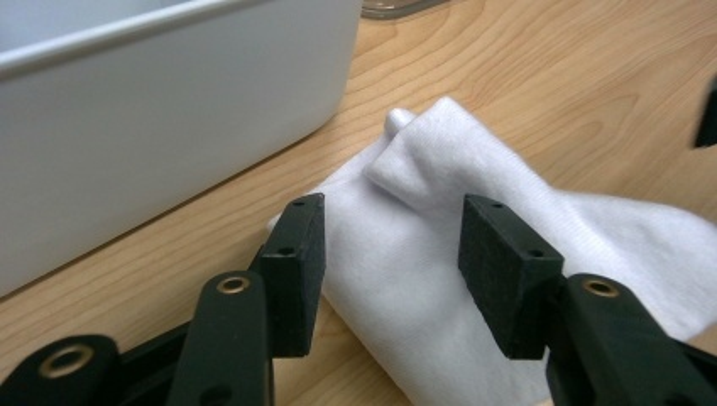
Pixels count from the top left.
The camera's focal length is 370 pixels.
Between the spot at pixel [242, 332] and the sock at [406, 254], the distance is 0.093 m.
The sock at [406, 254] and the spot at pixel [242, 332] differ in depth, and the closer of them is the spot at pixel [242, 332].
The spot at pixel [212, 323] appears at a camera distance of 0.058 m.
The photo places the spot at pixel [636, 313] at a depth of 0.062 m.
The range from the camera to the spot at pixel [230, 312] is 0.061 m.
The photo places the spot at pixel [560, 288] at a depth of 0.072 m.
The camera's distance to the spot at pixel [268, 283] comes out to 0.075 m.
